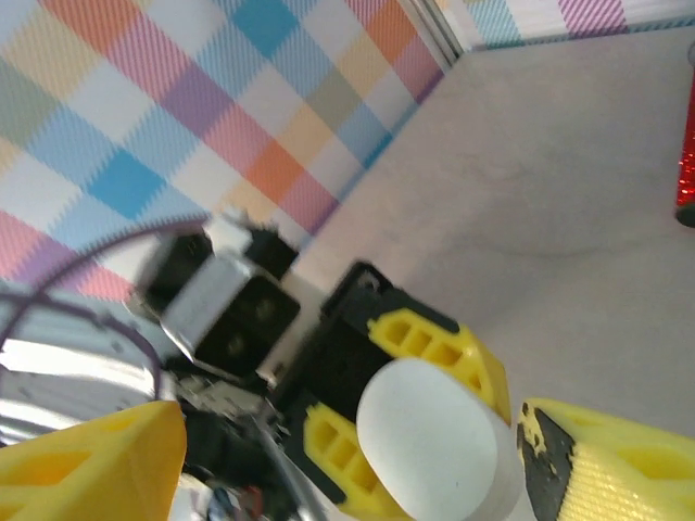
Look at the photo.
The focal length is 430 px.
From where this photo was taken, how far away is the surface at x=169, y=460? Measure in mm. 87 millimeters.
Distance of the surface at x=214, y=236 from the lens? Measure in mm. 190 millimeters.
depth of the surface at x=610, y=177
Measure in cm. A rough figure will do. 46 centimeters.
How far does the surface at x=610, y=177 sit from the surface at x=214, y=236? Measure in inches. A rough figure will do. 18 inches.
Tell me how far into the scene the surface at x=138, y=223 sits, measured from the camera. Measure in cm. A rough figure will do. 70 centimeters.
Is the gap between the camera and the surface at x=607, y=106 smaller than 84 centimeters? Yes.
